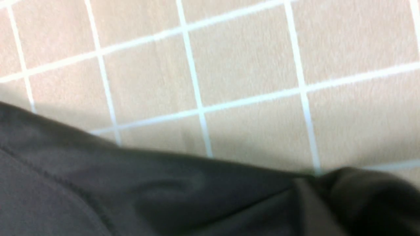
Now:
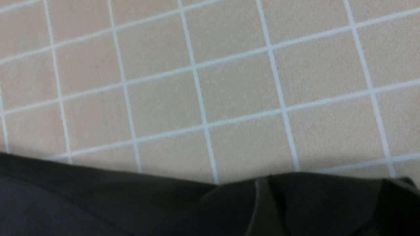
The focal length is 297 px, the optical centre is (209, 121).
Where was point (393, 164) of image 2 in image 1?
out of view
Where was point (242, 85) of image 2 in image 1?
out of view
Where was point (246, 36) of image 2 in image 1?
out of view
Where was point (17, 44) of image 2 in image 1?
out of view
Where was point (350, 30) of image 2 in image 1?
out of view
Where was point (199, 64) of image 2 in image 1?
out of view
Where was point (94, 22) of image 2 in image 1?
out of view
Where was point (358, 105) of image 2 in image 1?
out of view
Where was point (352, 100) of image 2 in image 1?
out of view
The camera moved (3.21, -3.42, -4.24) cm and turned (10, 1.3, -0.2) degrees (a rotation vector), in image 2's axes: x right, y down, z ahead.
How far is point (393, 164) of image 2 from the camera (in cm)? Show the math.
Match in image 1: out of view, so can't triangulate
Depth ≈ 16.2 cm
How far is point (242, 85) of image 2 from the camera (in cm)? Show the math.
Match in image 1: out of view, so can't triangulate
Depth ≈ 17.9 cm
